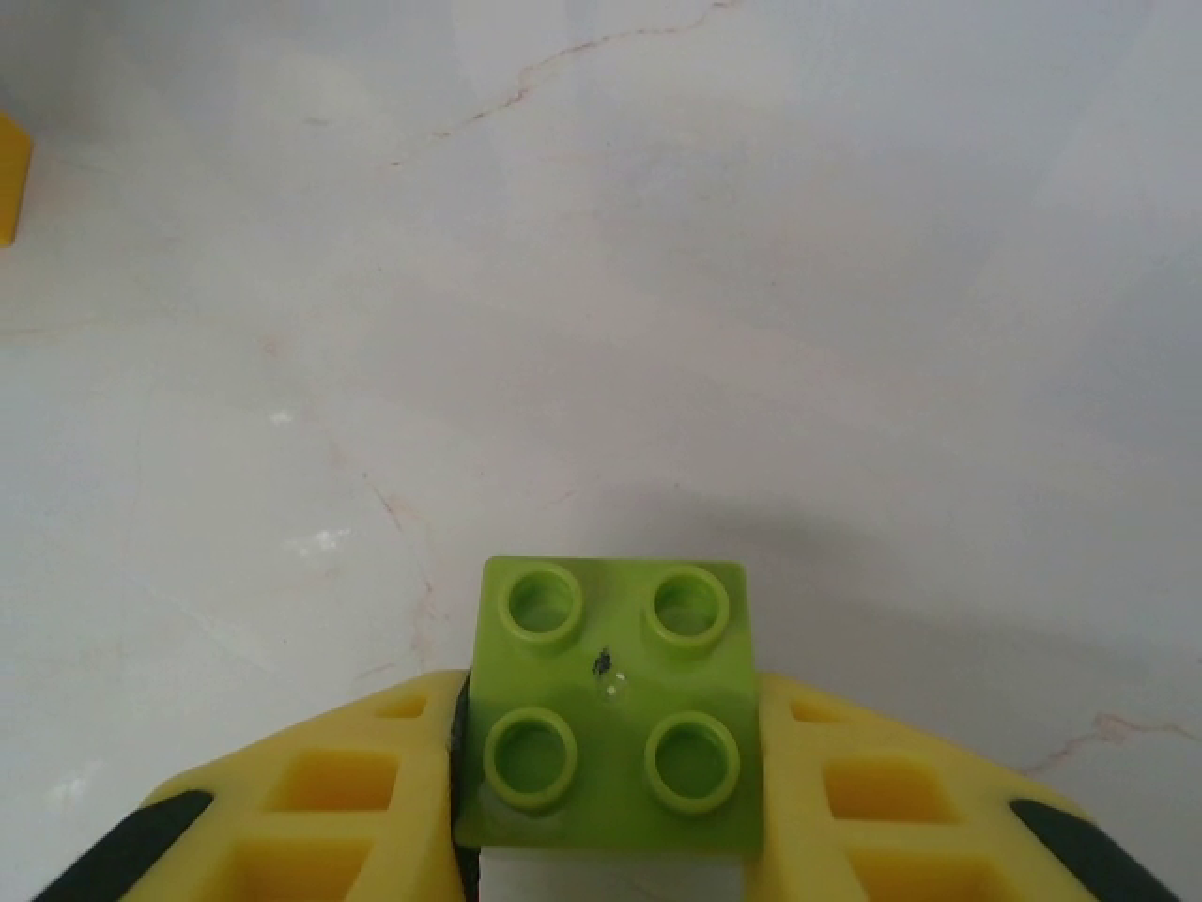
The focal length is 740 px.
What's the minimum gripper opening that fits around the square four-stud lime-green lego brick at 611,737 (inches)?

about 1.2 inches

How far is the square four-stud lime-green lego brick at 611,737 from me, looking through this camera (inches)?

about 3.0 inches

